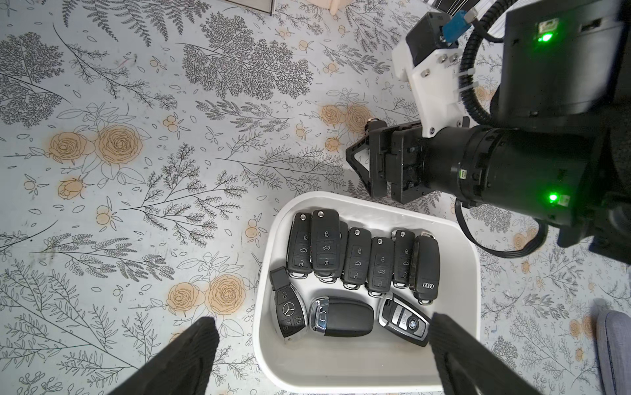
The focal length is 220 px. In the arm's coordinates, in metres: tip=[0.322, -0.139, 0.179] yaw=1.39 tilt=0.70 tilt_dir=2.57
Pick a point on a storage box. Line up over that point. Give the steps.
Storage box: pixel (340, 365)
Where the gripper would land: (275, 273)
Gap right in the picture ≈ 0.066 m
Gap up in the picture ≈ -0.085 m
Picture right, in the arm's axes = (cos(yaw), sin(yaw)) = (cos(1.39), sin(1.39)) = (0.180, 0.984)
Picture up, in the arm's axes = (-sin(yaw), cos(yaw)) = (-0.984, 0.180)
Move = gap right × picture right + gap up × picture up = 0.066 × (0.180, 0.984) + (-0.085) × (-0.984, 0.180) = (0.096, 0.050) m
New position = tip + move = (0.322, -0.139) + (0.096, 0.050) = (0.418, -0.089) m
Distance to move = √(0.096² + 0.050²) = 0.108 m
Lined up to begin with (within 0.02 m)? 0.108 ≥ 0.02, so no
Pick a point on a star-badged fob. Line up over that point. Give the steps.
Star-badged fob: pixel (288, 312)
Where the gripper would land: (275, 273)
Gap right in the picture ≈ 0.015 m
Gap up in the picture ≈ -0.039 m
Picture right, in the arm's axes = (cos(yaw), sin(yaw)) = (cos(1.39), sin(1.39)) = (0.180, 0.984)
Picture up, in the arm's axes = (-sin(yaw), cos(yaw)) = (-0.984, 0.180)
Move = gap right × picture right + gap up × picture up = 0.015 × (0.180, 0.984) + (-0.039) × (-0.984, 0.180) = (0.041, 0.008) m
New position = tip + move = (0.322, -0.139) + (0.041, 0.008) = (0.363, -0.131) m
Distance to move = √(0.041² + 0.008²) = 0.042 m
Lined up to begin with (within 0.02 m)? 0.042 ≥ 0.02, so no
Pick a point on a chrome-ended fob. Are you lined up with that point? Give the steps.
Chrome-ended fob: pixel (340, 316)
Where the gripper would land: (275, 273)
Gap right in the picture ≈ 0.076 m
Gap up in the picture ≈ -0.048 m
Picture right, in the arm's axes = (cos(yaw), sin(yaw)) = (cos(1.39), sin(1.39)) = (0.180, 0.984)
Picture up, in the arm's axes = (-sin(yaw), cos(yaw)) = (-0.984, 0.180)
Move = gap right × picture right + gap up × picture up = 0.076 × (0.180, 0.984) + (-0.048) × (-0.984, 0.180) = (0.061, 0.066) m
New position = tip + move = (0.322, -0.139) + (0.061, 0.066) = (0.383, -0.073) m
Distance to move = √(0.061² + 0.066²) = 0.090 m
Lined up (within 0.02 m)? 0.090 ≥ 0.02, so no
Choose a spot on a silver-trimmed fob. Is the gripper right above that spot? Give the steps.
Silver-trimmed fob: pixel (405, 319)
Where the gripper would land: (275, 273)
Gap right in the picture ≈ 0.160 m
Gap up in the picture ≈ -0.058 m
Picture right, in the arm's axes = (cos(yaw), sin(yaw)) = (cos(1.39), sin(1.39)) = (0.180, 0.984)
Picture up, in the arm's axes = (-sin(yaw), cos(yaw)) = (-0.984, 0.180)
Move = gap right × picture right + gap up × picture up = 0.160 × (0.180, 0.984) + (-0.058) × (-0.984, 0.180) = (0.086, 0.147) m
New position = tip + move = (0.322, -0.139) + (0.086, 0.147) = (0.408, 0.008) m
Distance to move = √(0.086² + 0.147²) = 0.170 m
Lined up (within 0.02 m)? 0.170 ≥ 0.02, so no
